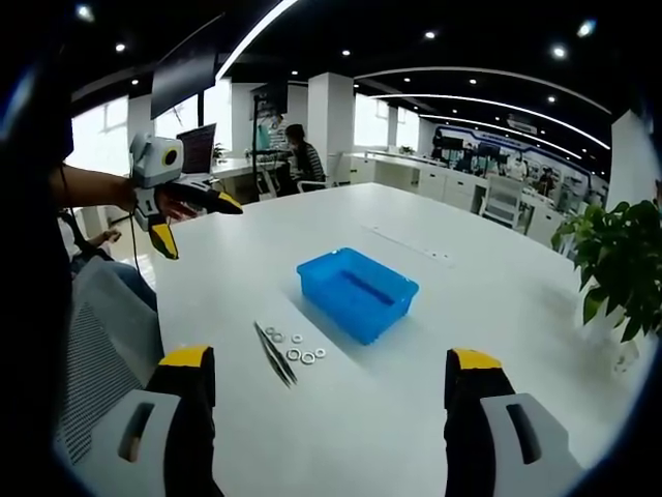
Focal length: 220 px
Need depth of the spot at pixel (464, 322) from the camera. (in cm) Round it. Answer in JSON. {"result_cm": 31}
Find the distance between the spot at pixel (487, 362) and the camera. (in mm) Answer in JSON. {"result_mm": 78}
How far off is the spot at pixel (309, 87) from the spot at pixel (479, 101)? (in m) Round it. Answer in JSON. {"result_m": 4.18}
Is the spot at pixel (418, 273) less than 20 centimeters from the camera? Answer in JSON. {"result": false}
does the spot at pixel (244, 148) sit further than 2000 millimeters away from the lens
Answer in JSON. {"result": true}
